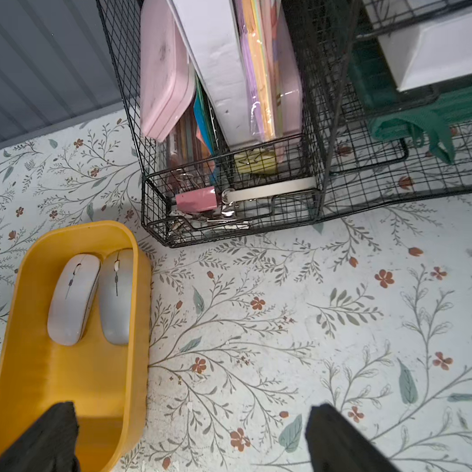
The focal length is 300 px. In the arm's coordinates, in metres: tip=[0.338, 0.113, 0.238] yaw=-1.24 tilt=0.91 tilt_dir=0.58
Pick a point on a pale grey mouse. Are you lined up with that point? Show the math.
Pale grey mouse: at (116, 269)
Spot straight below the gripper: (265, 396)
Gap right in the picture ~ -0.169 m
Gap up in the picture ~ 0.132 m
Picture right, in the arm's axes = (cos(yaw), sin(yaw)) = (cos(-1.24), sin(-1.24)) = (0.325, -0.946)
Picture up, in the arm's axes = (-sin(yaw), cos(yaw)) = (0.946, 0.325)
Move = gap right * picture right + gap up * picture up = -0.169 * (0.325, -0.946) + 0.132 * (0.946, 0.325) = (0.070, 0.203) m
New position = tip + move = (0.338, 0.113) + (0.070, 0.203) = (0.408, 0.316) m
Distance to move = sqrt(0.070**2 + 0.203**2) = 0.215 m
Lined up (within 0.02 m)? 0.215 >= 0.02, so no
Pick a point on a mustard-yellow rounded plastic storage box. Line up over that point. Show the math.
Mustard-yellow rounded plastic storage box: at (93, 373)
Spot straight below the gripper: (265, 396)
Gap right in the picture ~ -0.207 m
Gap up in the picture ~ 0.021 m
Picture right, in the arm's axes = (cos(yaw), sin(yaw)) = (cos(-1.24), sin(-1.24)) = (0.325, -0.946)
Picture up, in the arm's axes = (-sin(yaw), cos(yaw)) = (0.946, 0.325)
Move = gap right * picture right + gap up * picture up = -0.207 * (0.325, -0.946) + 0.021 * (0.946, 0.325) = (-0.047, 0.203) m
New position = tip + move = (0.338, 0.113) + (-0.047, 0.203) = (0.291, 0.316) m
Distance to move = sqrt((-0.047)**2 + 0.203**2) = 0.208 m
Lined up before the move (within 0.02 m)? 0.208 >= 0.02, so no
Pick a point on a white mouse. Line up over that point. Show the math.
White mouse: at (72, 301)
Spot straight below the gripper: (265, 396)
Gap right in the picture ~ -0.228 m
Gap up in the picture ~ 0.099 m
Picture right, in the arm's axes = (cos(yaw), sin(yaw)) = (cos(-1.24), sin(-1.24)) = (0.325, -0.946)
Picture up, in the arm's axes = (-sin(yaw), cos(yaw)) = (0.946, 0.325)
Move = gap right * picture right + gap up * picture up = -0.228 * (0.325, -0.946) + 0.099 * (0.946, 0.325) = (0.020, 0.248) m
New position = tip + move = (0.338, 0.113) + (0.020, 0.248) = (0.358, 0.361) m
Distance to move = sqrt(0.020**2 + 0.248**2) = 0.249 m
Lined up before the move (within 0.02 m)? 0.249 >= 0.02, so no
